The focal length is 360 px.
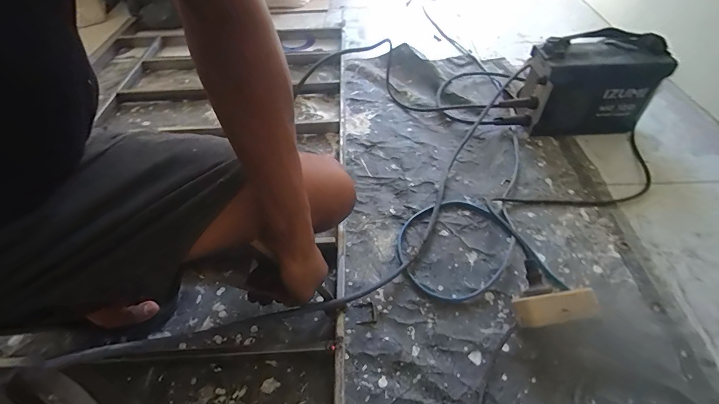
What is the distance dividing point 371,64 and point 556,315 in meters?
0.847

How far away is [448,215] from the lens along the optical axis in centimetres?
69.3

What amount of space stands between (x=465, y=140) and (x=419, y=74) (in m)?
0.283

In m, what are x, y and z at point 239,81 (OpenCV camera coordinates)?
(-0.112, -0.112, 0.333)

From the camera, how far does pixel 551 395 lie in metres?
0.482

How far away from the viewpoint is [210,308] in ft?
1.896

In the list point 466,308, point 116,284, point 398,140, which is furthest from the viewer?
point 398,140

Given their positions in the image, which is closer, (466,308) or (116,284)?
(116,284)

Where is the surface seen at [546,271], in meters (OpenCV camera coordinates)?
(0.315, 0.116, 0.604)

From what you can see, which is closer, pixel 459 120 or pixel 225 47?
pixel 225 47

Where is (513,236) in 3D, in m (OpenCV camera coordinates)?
(0.280, 0.062, 0.653)

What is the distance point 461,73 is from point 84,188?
965 mm

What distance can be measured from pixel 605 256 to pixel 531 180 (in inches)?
7.89

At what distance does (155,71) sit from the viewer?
3.626 ft

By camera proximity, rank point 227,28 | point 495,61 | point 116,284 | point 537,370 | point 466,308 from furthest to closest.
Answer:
point 495,61 > point 466,308 > point 537,370 > point 116,284 > point 227,28

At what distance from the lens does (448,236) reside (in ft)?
2.163

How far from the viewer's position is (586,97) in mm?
786

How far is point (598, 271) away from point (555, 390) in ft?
0.757

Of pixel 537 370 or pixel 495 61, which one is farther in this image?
pixel 495 61

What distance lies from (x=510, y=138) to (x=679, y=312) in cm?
44.7

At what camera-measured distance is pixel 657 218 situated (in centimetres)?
68.7

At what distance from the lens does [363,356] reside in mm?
523

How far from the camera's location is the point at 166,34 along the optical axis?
1.189 meters
